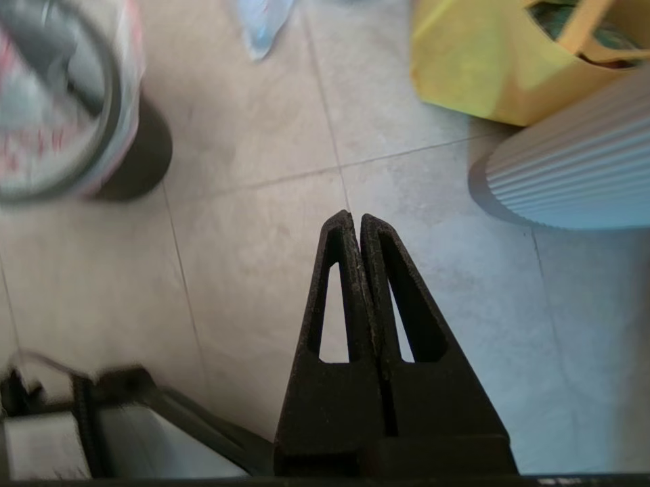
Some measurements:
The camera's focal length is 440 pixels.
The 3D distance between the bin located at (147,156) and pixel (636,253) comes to 82.1 cm.
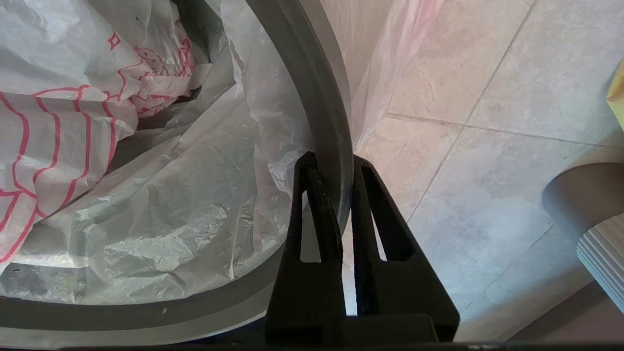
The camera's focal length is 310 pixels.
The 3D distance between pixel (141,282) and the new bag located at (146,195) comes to 5.1 cm.
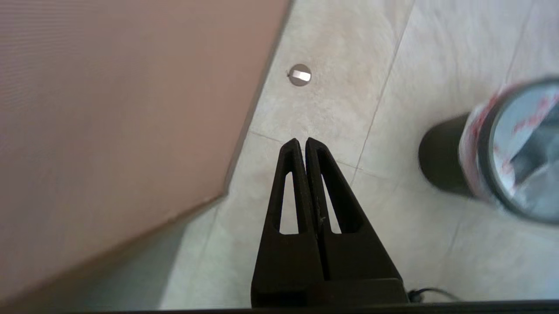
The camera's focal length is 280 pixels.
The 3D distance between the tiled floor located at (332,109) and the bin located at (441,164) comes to 29.0 cm.
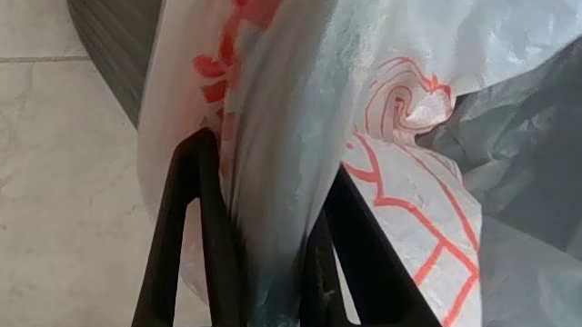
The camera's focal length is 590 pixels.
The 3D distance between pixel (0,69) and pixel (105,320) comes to 21.8 cm.
